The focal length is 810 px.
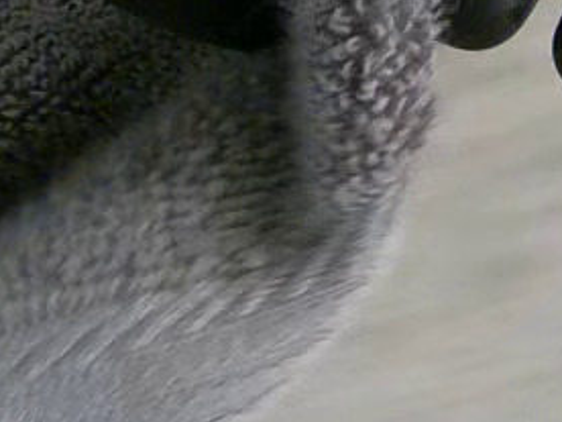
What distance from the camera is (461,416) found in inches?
19.64

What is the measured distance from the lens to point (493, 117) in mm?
496

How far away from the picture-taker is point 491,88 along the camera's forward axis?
1.640ft

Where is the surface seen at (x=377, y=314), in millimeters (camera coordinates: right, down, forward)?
(61, 64, 509)

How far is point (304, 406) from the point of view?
51.4 cm

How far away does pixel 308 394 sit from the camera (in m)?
0.51

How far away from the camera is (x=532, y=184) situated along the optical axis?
1.618 ft

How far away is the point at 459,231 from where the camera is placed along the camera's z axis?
1.649 feet

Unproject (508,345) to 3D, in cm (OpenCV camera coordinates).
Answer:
(14.0, 8.2, 49.5)

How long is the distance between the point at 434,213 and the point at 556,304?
93 millimetres

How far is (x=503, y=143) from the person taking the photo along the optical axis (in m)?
0.50

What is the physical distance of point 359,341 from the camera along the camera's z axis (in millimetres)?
511

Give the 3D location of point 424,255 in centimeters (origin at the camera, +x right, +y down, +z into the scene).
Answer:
(9.1, 2.8, 50.7)
